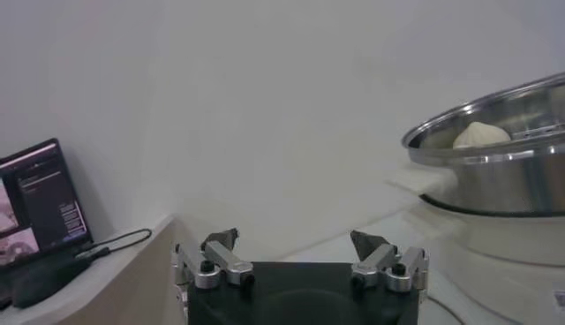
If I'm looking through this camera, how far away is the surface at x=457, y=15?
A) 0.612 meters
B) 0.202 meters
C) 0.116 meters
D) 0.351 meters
A
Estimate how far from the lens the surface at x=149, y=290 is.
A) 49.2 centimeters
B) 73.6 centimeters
B
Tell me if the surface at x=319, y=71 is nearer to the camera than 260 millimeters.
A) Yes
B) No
B
